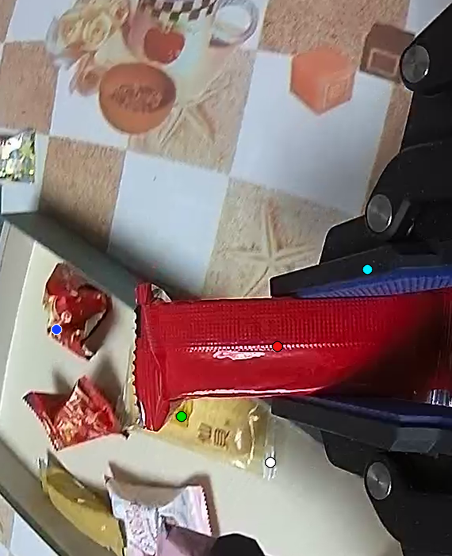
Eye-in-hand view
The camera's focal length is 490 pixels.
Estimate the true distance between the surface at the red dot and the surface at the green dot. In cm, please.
About 14.4 centimetres
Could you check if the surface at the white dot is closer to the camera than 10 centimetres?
Nope
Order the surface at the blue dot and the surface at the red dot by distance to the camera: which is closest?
The surface at the red dot
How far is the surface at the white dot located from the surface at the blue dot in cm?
About 13.5 centimetres
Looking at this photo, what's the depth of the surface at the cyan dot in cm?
About 8.7 centimetres
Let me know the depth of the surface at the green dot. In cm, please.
About 23.9 centimetres
